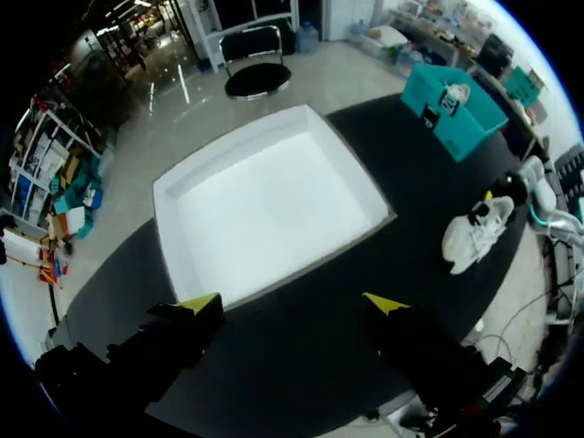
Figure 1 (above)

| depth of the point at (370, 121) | 44.4 centimetres |
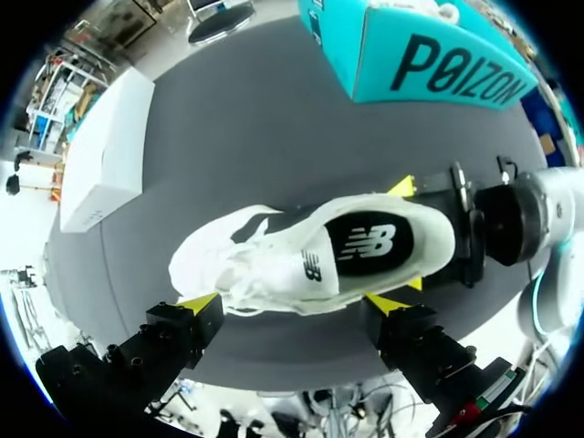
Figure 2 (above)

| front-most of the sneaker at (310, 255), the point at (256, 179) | The sneaker at (310, 255) |
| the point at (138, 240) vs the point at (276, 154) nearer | The point at (276, 154) |
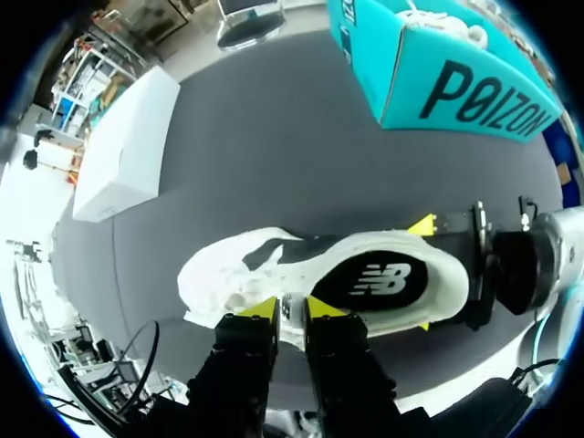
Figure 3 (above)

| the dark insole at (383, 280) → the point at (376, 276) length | 0.9 centimetres |
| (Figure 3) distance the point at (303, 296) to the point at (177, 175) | 28.8 centimetres |
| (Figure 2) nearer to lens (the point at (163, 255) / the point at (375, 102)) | The point at (375, 102) |
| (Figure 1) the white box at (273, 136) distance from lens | 40.7 centimetres |
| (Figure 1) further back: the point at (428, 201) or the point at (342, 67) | The point at (342, 67) |
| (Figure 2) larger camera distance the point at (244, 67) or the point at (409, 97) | The point at (244, 67) |
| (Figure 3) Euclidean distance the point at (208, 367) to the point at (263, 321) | 3.7 centimetres |
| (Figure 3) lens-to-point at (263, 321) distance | 8.6 centimetres |
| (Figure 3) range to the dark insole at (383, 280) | 16.3 centimetres |
